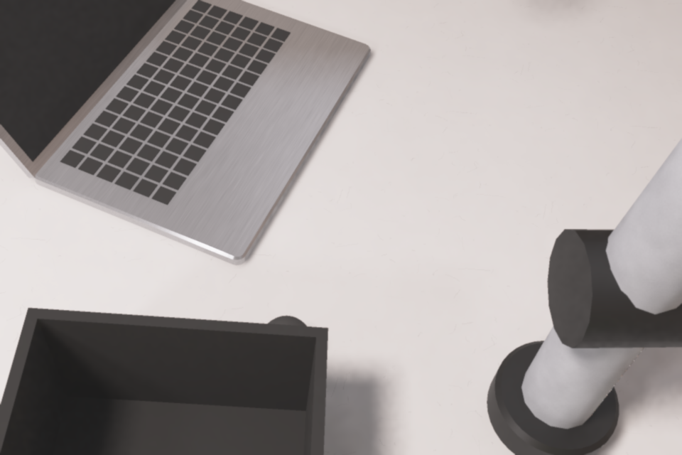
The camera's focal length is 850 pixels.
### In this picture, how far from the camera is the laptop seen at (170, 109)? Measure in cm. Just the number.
82.7

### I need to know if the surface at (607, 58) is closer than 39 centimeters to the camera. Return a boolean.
false

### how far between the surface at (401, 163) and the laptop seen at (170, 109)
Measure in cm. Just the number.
23.3

